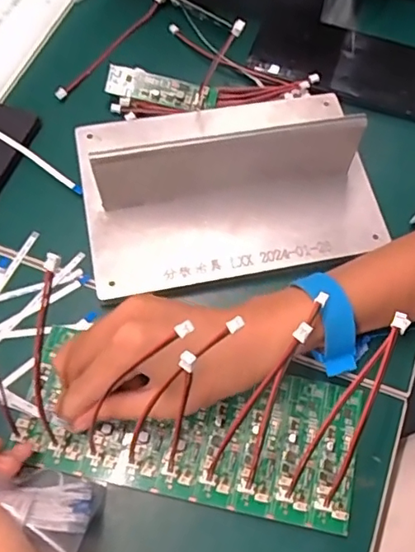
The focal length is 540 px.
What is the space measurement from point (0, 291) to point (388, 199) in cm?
28.2

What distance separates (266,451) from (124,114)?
0.268 m

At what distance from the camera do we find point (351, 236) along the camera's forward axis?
36.7 centimetres

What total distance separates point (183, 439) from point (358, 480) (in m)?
0.106

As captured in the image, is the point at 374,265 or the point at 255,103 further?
the point at 255,103

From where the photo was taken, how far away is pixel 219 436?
314 millimetres

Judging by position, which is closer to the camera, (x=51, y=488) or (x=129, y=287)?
(x=51, y=488)

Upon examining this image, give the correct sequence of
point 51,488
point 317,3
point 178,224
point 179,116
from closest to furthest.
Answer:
point 51,488
point 178,224
point 179,116
point 317,3

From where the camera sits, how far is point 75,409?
290 millimetres

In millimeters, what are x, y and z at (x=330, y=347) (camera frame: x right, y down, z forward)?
(71, 41, 307)

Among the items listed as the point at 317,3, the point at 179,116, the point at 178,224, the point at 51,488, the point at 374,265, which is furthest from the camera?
the point at 317,3

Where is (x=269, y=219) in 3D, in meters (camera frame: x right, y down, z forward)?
(0.043, -0.039, 0.374)

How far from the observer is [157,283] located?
0.353 metres

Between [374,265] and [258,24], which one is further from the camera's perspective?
[258,24]

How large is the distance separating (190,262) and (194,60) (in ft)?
0.631

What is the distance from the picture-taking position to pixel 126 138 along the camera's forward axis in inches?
15.84

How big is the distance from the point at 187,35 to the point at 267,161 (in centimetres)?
16.5

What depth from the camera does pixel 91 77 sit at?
43.1cm

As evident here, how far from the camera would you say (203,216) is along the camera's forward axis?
372mm

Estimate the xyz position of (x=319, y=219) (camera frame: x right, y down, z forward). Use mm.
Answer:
(79, -39, 376)

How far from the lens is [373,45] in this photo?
1.463 feet

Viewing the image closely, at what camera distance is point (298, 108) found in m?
0.419

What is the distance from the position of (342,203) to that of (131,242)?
152mm
